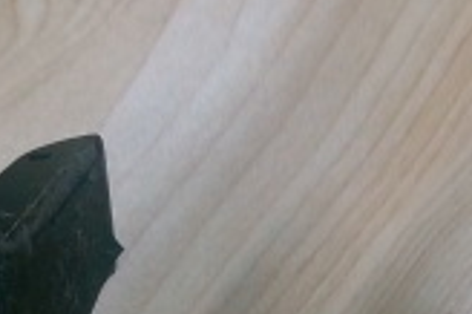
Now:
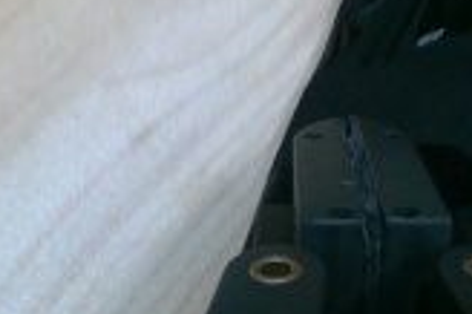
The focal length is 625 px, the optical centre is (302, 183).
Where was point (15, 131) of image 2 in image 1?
out of view
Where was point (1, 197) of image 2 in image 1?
out of view
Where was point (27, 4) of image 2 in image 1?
out of view
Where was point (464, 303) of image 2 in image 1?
on the gripper
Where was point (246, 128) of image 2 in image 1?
out of view
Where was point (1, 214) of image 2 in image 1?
out of view
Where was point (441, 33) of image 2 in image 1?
out of view
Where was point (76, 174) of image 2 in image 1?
out of view
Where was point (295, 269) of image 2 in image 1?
on the gripper
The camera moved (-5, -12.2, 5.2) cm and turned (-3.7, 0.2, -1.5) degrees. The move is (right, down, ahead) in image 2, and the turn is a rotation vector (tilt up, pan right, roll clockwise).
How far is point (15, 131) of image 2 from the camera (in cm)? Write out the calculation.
Same point in image 1: out of view, so can't triangulate
Estimated depth ~ 12.4 cm
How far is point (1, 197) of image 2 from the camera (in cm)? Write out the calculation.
Same point in image 1: out of view, so can't triangulate
Estimated depth ~ 11.9 cm
